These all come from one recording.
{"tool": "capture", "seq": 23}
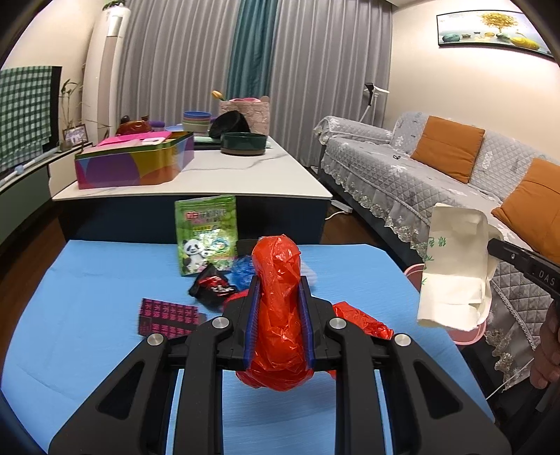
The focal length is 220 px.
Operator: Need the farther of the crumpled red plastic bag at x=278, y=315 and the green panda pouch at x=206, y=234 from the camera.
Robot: green panda pouch
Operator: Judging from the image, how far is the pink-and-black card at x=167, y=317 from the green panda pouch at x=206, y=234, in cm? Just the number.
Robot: 15.2
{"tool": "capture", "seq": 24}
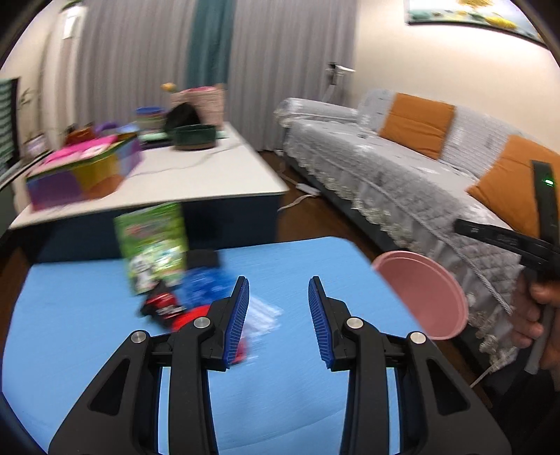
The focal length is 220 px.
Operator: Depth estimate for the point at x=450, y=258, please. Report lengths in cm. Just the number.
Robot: 50.0
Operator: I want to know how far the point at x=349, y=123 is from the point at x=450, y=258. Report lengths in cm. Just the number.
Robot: 157.0
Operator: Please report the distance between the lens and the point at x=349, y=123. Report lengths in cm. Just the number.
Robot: 168.6
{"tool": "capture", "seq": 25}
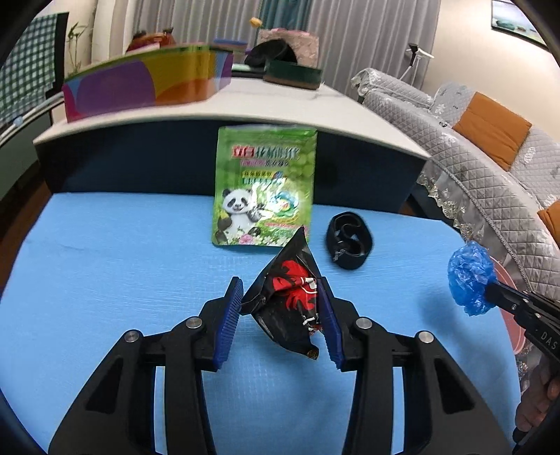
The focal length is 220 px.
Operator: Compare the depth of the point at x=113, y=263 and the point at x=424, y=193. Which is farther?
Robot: point at x=424, y=193
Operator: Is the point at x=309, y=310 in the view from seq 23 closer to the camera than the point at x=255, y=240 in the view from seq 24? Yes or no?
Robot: Yes.
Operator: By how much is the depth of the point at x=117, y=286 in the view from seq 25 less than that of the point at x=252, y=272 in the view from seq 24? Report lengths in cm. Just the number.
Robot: 17.7
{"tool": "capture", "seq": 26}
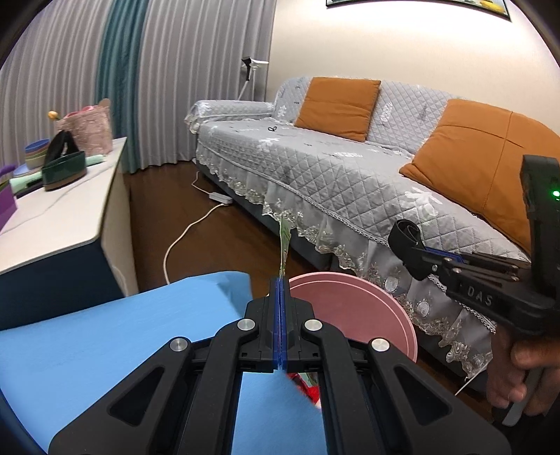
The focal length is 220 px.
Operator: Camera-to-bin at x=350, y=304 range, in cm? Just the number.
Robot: 37.7
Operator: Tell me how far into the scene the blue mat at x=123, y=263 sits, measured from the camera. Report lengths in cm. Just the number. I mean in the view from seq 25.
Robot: 15.9
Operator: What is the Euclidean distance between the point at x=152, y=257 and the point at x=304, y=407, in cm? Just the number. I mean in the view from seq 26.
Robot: 79.1
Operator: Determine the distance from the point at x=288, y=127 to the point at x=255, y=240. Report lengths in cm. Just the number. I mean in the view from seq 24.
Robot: 144.6
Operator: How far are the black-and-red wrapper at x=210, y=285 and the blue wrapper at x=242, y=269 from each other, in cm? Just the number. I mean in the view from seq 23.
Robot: 5.0
